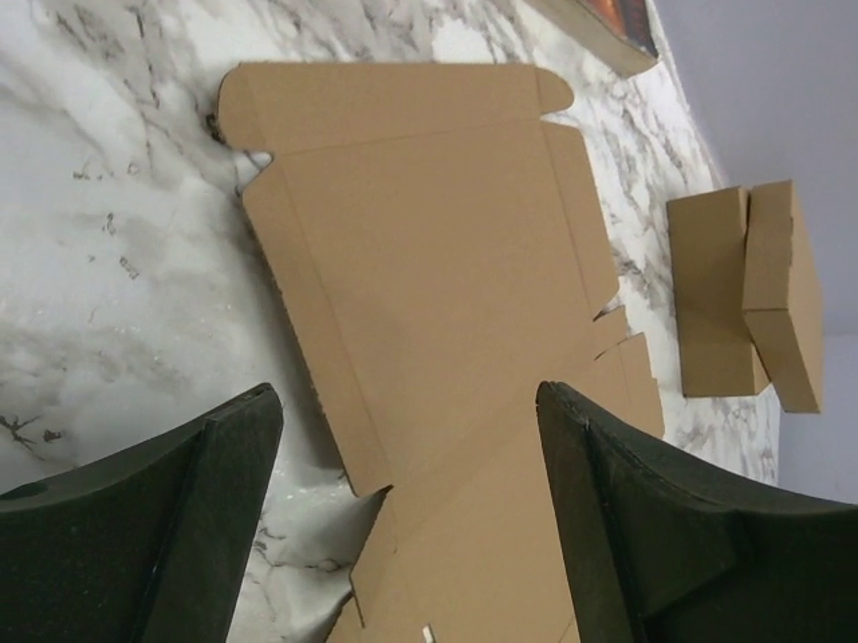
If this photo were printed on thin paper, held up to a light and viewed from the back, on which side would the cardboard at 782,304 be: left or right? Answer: left
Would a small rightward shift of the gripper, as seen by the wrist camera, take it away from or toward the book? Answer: toward
